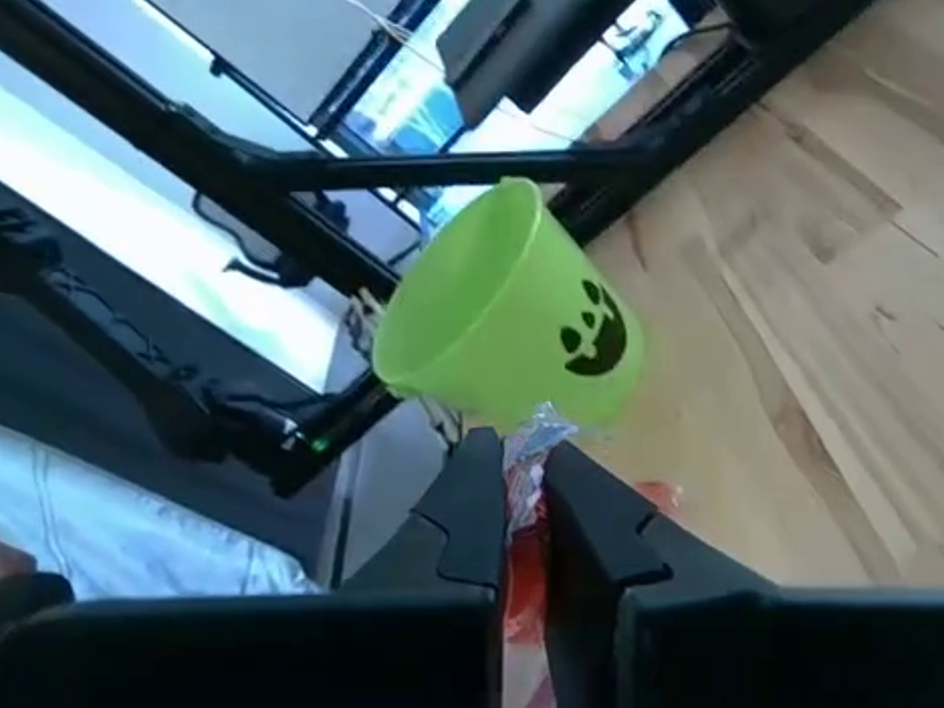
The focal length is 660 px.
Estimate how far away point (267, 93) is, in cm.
300.4
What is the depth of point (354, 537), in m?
2.389
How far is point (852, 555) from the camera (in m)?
0.245
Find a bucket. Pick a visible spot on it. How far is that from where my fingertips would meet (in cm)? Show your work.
Where the fingertips would meet: at (527, 456), depth ≈ 10.9 cm
Bucket: at (507, 333), depth ≈ 34.3 cm
Forward = object depth - fingertip depth = 34.3 - 10.9 = 23.4 cm
Right of the fingertips ≈ 1.2 cm
Down from the fingertips ≈ -2.4 cm
Total distance = √(forward² + right² + down²) = √(23.4² + 1.2² + (-2.4)²) = 23.6 cm
